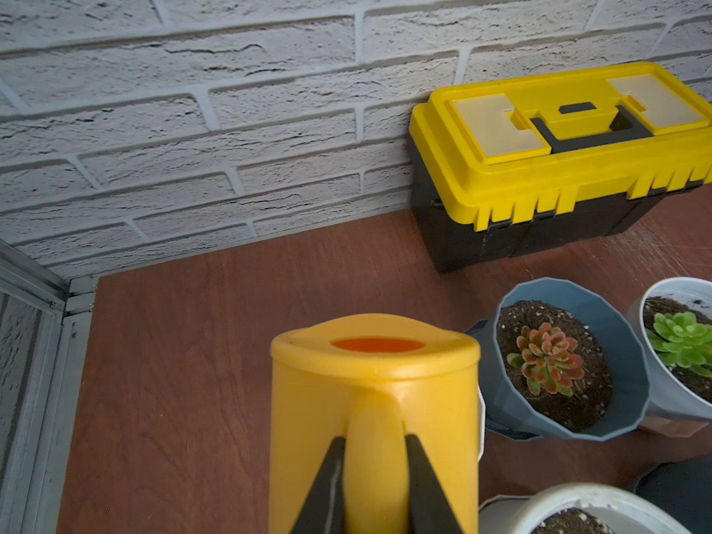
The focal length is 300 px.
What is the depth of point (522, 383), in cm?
29.5
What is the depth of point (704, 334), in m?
0.289
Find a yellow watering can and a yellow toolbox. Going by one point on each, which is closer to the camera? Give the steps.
Yellow watering can: pixel (375, 432), depth ≈ 6.6 cm
Yellow toolbox: pixel (548, 158), depth ≈ 31.4 cm
Depths: 6.6 < 31.4
Answer: yellow watering can
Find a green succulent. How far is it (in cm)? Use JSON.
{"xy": [687, 343], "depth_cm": 29.0}
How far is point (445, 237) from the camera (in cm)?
37.5
